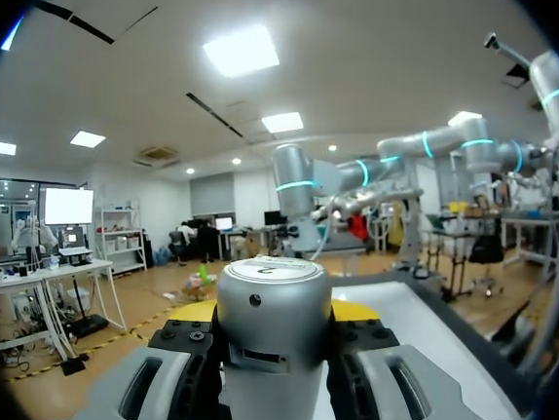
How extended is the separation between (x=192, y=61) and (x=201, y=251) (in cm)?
455.9

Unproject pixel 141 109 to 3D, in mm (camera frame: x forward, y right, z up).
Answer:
(2112, -1876, 1382)

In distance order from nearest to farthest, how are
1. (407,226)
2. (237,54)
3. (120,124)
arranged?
1. (237,54)
2. (407,226)
3. (120,124)

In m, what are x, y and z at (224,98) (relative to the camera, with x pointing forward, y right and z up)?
(2.397, -0.727, 1.481)

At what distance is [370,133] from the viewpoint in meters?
3.767

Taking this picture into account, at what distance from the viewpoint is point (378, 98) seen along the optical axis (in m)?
2.493

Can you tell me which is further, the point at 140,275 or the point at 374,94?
the point at 140,275

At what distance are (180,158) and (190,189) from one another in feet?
4.416

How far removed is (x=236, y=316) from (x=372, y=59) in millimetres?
2578

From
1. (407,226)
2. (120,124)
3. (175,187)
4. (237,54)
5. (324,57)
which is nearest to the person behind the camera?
(237,54)

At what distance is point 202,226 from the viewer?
5038 mm

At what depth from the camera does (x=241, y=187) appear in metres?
5.312

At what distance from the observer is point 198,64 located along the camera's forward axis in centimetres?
163.0

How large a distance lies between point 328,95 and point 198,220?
4398 millimetres

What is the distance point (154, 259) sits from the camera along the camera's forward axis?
177.32 inches

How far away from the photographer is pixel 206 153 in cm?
428.2

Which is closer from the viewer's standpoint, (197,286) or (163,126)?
(197,286)

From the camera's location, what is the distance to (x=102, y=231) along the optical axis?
9.960 ft

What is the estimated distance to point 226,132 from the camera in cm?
342.8

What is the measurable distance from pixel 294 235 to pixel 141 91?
2.551 metres

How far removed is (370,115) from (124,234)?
5.666 metres

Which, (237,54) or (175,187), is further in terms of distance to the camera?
(175,187)

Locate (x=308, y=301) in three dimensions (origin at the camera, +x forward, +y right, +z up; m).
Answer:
(0.071, 0.011, -0.034)
